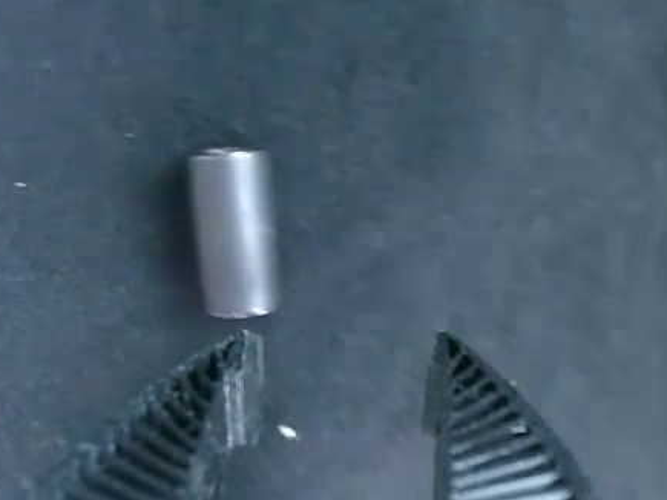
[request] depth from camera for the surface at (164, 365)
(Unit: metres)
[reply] 0.171 m.
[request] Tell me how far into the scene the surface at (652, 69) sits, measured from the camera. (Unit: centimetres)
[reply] 17.0 cm.
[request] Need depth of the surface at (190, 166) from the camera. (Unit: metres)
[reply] 0.154 m.
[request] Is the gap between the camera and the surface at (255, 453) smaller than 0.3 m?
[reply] Yes.
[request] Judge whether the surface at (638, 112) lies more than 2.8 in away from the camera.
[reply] Yes.
